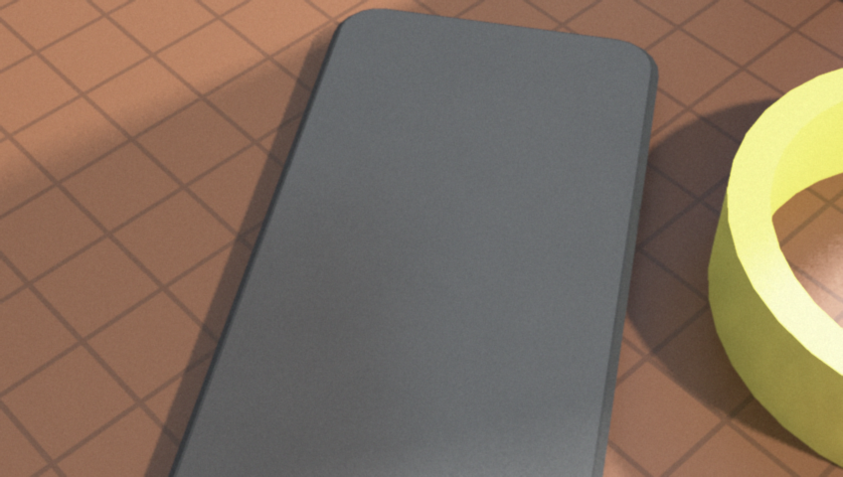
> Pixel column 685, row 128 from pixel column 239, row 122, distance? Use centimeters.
10.0 centimetres
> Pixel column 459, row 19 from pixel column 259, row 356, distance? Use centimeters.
10.2 centimetres
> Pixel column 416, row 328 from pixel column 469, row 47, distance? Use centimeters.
8.0 centimetres
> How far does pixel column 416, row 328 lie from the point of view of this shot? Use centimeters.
25.8 centimetres
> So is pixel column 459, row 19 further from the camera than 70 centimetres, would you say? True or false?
false
